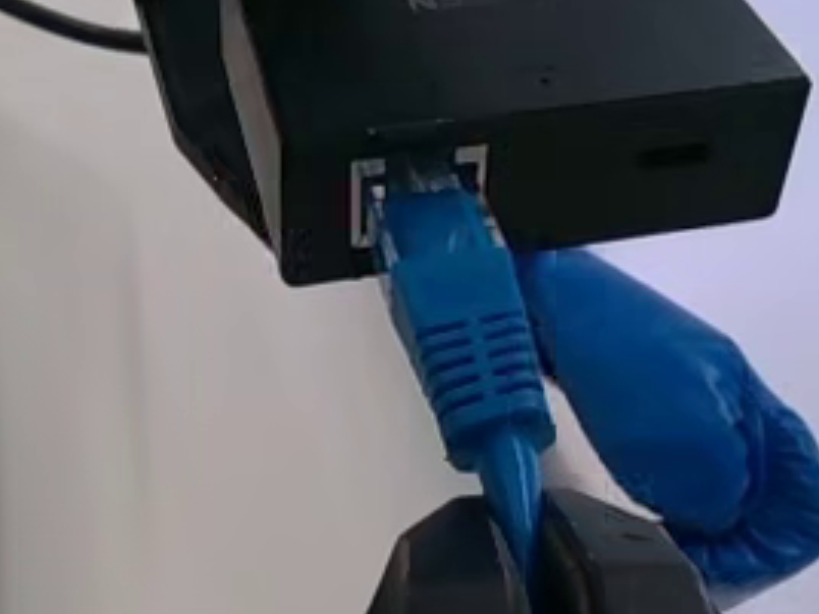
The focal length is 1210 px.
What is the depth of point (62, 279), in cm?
32.4
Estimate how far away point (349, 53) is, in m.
0.14
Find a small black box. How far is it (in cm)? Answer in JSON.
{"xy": [554, 41], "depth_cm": 14.3}
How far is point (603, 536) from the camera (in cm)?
8.3
